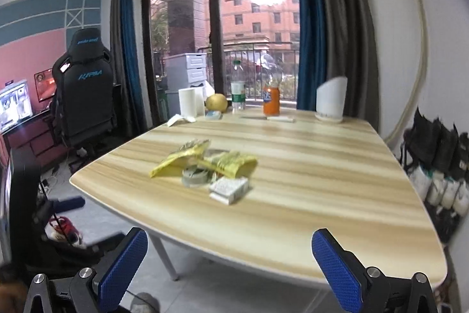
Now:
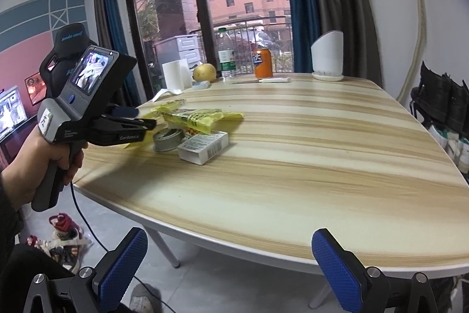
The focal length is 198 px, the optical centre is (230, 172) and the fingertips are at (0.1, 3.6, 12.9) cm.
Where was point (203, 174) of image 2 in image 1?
[231, 214]
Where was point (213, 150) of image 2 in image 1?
[237, 193]
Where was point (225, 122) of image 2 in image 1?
[243, 166]
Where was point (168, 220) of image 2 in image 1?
[199, 243]
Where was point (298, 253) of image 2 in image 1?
[298, 271]
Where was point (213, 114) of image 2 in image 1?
[237, 160]
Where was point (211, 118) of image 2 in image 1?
[236, 165]
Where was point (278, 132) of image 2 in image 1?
[286, 180]
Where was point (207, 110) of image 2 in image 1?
[229, 154]
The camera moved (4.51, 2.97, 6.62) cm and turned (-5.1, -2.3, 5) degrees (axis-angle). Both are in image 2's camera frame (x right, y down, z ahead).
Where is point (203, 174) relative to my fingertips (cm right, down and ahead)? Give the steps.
Match in image 1: (231, 214)
Lens distortion: small
Corrected for the turn = (231, 214) rotated by (5.1, 2.3, -5) degrees = (242, 195)
Shift in x = 242 - 203 = 39 px
Pixels from centre = 242 - 230 = 12 px
Depth = (focal length · move right - pixels from centre · move ahead) / shift = (198 · 4.51 - 12 · 6.62) / 39 = (892.98 - 79.44) / 39 = 813.54 / 39 = 20.9 cm
Right of the camera = (x - centre x) · depth / focal length = (203 - 230) · 20.9 / 198 = -2.8 cm
Down from the camera = (y - centre y) · depth / focal length = (174 - 172) · 20.9 / 198 = 0.2 cm
Offset = (right, down, depth) - fingertips = (-2.8, 0.2, 20.9) - (0.1, 3.6, 12.9) = (-2.9, -3.4, 8.0) cm
Between the fingers? no
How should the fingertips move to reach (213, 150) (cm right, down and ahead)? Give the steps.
Match in image 1: (237, 193)
Lens distortion: small
Corrected for the turn = (237, 193) rotated by (5.1, 2.3, -5) degrees = (246, 174)
Shift in x = 246 - 213 = 33 px
Pixels from centre = 246 - 230 = 16 px
Depth = (focal length · move right - pixels from centre · move ahead) / shift = (198 · 4.51 - 16 · 6.62) / 33 = (892.98 - 105.92) / 33 = 787.06 / 33 = 23.9 cm
Right of the camera = (x - centre x) · depth / focal length = (213 - 230) · 23.9 / 198 = -2.1 cm
Down from the camera = (y - centre y) · depth / focal length = (150 - 172) · 23.9 / 198 = -2.7 cm
Offset = (right, down, depth) - fingertips = (-2.1, -2.7, 23.9) - (0.1, 3.6, 12.9) = (-2.2, -6.3, 11.0) cm
Between the fingers? no
